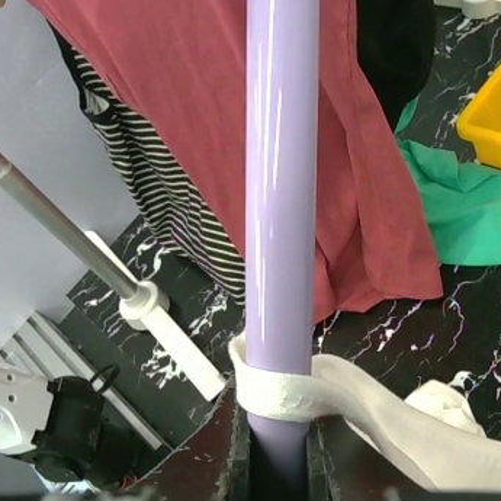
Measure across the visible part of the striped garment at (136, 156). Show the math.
Real size ~ 32.9 cm
Opposite edges: (55, 37), (235, 299)
Size in the image = sqrt((235 - 55)**2 + (299 - 37)**2) = 318 px
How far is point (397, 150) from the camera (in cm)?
49.1
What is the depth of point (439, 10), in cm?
78.0
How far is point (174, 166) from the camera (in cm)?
64.1
